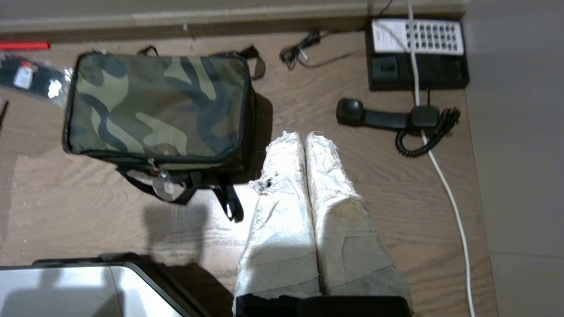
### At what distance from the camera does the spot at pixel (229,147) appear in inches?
21.1 inches

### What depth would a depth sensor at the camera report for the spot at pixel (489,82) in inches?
24.9 inches

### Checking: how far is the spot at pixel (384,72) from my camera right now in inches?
27.4 inches

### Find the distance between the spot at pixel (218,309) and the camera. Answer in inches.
24.9 inches

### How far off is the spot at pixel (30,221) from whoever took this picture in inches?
27.1 inches

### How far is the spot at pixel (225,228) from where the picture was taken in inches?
26.3 inches

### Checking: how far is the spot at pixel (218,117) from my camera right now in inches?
21.6 inches

